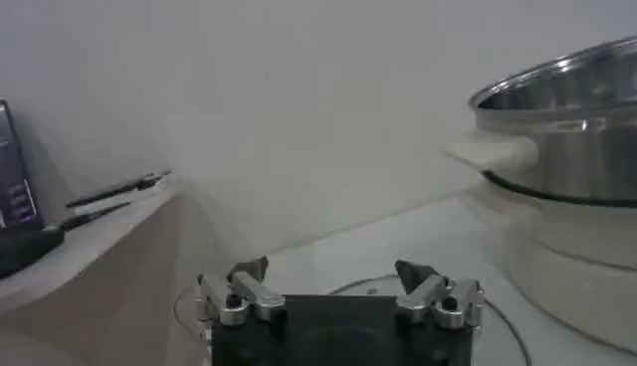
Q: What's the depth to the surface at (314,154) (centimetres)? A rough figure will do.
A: 64 cm
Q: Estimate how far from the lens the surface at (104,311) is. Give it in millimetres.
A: 770 mm
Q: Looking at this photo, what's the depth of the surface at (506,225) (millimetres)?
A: 288 mm
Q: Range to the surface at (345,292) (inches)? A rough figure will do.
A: 19 in
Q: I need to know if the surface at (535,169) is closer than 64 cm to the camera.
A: yep
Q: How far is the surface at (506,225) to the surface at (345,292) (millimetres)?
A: 259 mm
